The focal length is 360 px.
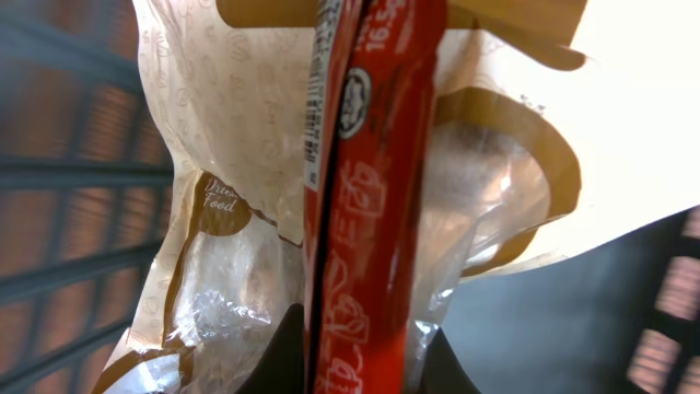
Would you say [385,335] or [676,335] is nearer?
[385,335]

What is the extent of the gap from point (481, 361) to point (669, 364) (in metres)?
0.081

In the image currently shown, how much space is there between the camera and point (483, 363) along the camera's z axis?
0.194 m

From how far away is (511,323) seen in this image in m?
0.192

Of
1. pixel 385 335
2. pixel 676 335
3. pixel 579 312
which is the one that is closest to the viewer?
pixel 385 335

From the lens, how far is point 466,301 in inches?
7.54

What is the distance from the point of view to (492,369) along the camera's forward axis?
0.637 ft

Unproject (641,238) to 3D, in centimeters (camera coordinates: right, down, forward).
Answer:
(14.5, 2.0, 17.6)

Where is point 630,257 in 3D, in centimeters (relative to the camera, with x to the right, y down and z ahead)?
(14.2, 3.0, 17.8)

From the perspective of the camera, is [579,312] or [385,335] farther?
[579,312]

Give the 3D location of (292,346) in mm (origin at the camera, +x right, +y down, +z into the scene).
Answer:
(-11, 29, 69)

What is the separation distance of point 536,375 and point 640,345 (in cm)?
5.2

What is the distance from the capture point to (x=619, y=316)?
0.585 ft

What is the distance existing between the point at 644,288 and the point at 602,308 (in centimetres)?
2.2

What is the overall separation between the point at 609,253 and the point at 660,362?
52 mm

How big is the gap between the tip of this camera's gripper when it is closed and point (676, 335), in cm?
15.9

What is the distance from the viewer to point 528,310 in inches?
7.49

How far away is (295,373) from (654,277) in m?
0.189

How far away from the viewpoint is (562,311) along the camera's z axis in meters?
0.188

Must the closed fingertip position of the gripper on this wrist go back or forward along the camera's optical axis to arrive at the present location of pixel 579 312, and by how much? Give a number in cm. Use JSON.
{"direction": "forward", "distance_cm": 9.2}

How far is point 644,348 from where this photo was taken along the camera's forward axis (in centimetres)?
16.6

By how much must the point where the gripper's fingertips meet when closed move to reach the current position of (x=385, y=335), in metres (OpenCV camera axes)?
(0.006, -0.013, -0.042)

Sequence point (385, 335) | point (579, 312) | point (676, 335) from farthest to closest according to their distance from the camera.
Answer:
point (579, 312) > point (676, 335) > point (385, 335)

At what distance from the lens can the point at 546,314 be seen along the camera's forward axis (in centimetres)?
19.0

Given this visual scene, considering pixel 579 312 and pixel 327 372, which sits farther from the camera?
pixel 579 312
